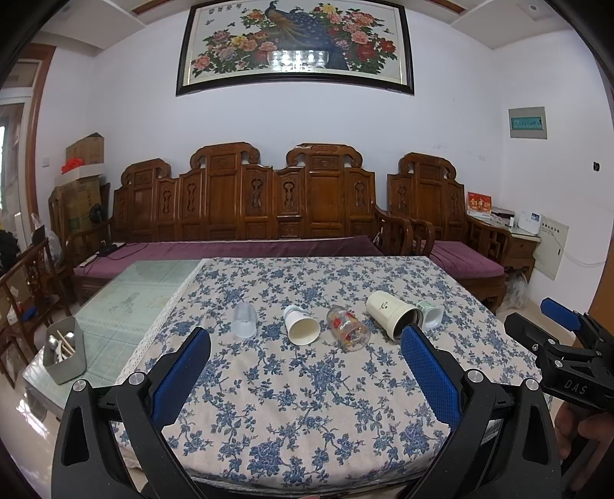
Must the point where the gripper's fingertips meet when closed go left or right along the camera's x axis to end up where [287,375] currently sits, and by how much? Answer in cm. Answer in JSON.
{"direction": "left", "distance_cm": 3.7}

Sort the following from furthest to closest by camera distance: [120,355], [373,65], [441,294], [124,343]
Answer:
[373,65]
[441,294]
[124,343]
[120,355]

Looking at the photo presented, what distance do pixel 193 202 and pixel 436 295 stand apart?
1592mm

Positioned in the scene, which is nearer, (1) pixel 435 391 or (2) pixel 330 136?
(1) pixel 435 391

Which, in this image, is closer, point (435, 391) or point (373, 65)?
point (435, 391)

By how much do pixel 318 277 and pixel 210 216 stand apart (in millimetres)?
1099

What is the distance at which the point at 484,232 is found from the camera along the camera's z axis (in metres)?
1.33

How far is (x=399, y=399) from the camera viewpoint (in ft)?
1.14

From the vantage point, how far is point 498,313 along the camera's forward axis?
1.23 m

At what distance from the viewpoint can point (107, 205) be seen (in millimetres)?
1497

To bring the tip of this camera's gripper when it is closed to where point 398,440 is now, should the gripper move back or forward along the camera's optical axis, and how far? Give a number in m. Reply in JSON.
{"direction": "forward", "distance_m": 0.140}

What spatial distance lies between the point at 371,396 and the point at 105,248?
1948 mm

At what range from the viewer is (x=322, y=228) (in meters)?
1.57

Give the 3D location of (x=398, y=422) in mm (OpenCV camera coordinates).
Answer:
(153, 268, 305)

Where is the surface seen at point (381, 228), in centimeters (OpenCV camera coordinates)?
(47.1, -20.2, 142.9)

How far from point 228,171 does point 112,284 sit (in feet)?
3.59

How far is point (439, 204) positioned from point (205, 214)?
173.4cm

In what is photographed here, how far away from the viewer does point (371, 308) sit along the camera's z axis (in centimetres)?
56.0

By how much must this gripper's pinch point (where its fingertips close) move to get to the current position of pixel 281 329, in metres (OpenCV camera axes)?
(-0.061, 0.129, 0.418)

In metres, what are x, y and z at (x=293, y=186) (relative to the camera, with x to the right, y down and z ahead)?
(-0.088, -0.504, 1.540)

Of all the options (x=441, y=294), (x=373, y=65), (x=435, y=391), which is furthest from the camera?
(x=373, y=65)

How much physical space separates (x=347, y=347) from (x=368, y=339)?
53 millimetres

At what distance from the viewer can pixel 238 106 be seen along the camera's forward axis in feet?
4.49

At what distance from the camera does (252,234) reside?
1565 mm

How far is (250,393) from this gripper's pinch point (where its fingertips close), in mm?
326

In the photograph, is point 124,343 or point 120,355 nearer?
point 120,355

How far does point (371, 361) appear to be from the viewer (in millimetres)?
446
